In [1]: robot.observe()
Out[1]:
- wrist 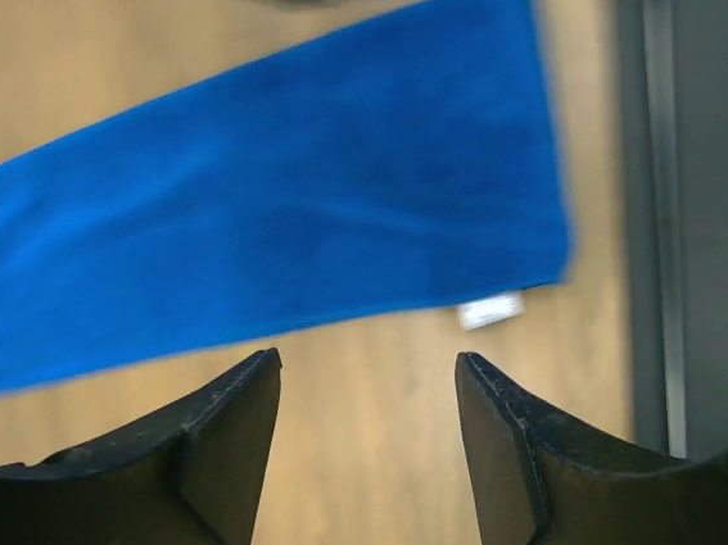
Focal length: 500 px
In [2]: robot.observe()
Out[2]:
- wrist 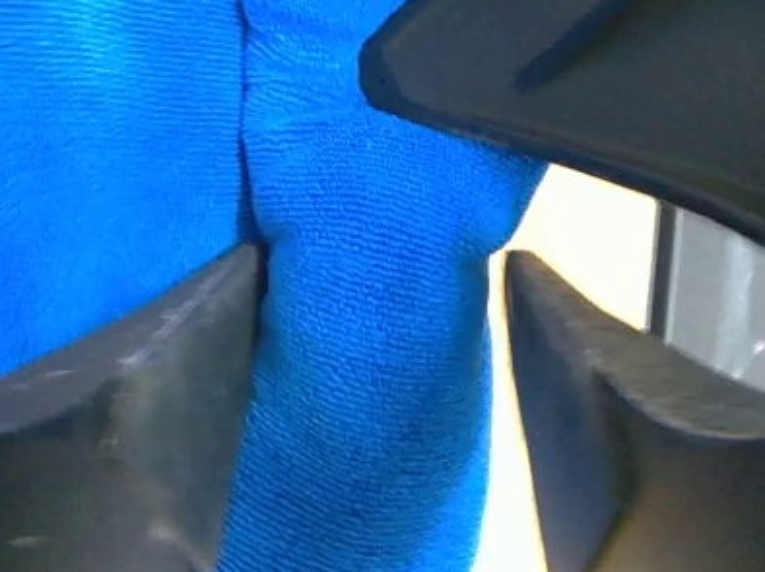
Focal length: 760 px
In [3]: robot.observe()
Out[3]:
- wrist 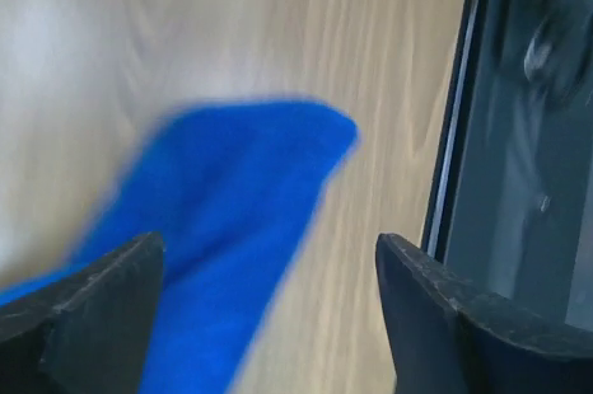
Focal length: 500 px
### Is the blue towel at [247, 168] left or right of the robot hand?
Left

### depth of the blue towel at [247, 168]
26.5 cm

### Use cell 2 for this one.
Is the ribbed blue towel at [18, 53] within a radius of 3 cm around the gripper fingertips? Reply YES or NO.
NO

